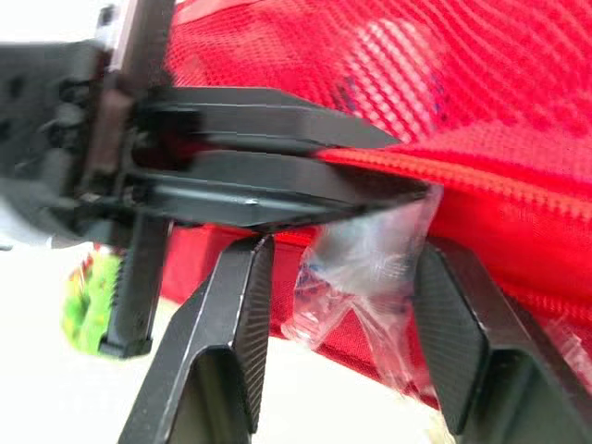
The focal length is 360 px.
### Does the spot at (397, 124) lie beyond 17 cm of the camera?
Nope.

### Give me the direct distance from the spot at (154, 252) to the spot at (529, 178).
About 8.9 cm.

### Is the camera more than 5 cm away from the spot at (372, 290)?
Yep.

